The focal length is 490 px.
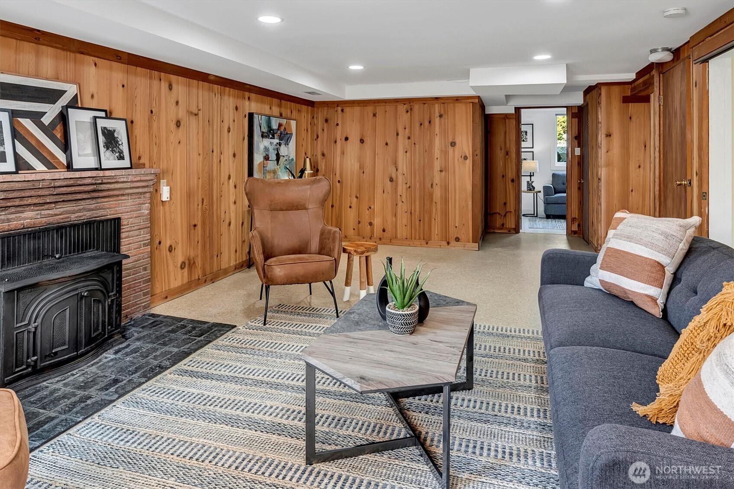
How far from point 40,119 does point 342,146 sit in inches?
181

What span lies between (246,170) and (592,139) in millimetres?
4589

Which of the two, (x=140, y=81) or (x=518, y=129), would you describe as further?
(x=518, y=129)

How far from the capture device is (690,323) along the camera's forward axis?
4.38 feet

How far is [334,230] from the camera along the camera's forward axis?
13.2 feet

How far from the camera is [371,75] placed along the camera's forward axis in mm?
5957

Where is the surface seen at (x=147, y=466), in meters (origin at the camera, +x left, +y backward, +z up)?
(0.81, -1.83, -0.83)

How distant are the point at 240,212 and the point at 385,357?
3.97 m

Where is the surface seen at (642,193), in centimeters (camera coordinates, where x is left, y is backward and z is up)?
(-338, -604, 63)

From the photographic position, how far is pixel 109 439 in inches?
79.3

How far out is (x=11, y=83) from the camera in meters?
2.86

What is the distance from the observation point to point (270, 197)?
13.6 feet

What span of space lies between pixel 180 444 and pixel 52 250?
1685mm

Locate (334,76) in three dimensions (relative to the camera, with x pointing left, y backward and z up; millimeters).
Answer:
(392, -5992, 2043)

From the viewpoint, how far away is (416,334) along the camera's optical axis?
2035mm

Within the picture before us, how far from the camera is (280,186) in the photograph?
4195 millimetres

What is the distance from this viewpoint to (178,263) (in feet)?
14.3

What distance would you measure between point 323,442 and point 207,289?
296 centimetres

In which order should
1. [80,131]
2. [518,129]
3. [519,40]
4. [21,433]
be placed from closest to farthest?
1. [21,433]
2. [80,131]
3. [519,40]
4. [518,129]

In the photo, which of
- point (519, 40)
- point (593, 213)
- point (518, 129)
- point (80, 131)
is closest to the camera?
point (80, 131)

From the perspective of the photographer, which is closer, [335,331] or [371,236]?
[335,331]

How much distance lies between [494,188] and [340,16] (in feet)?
18.9

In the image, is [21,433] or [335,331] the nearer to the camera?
[21,433]
